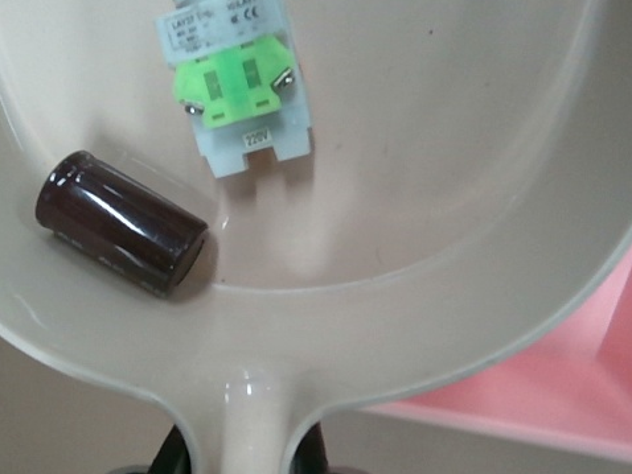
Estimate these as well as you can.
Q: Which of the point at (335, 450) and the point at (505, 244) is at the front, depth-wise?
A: point at (505, 244)
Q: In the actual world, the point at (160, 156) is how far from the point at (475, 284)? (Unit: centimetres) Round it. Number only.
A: 12
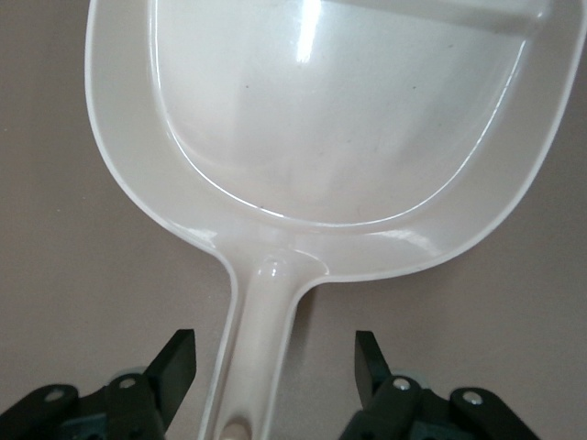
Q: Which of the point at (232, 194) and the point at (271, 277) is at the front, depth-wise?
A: point at (271, 277)
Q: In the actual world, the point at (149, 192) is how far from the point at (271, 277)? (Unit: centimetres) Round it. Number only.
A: 7
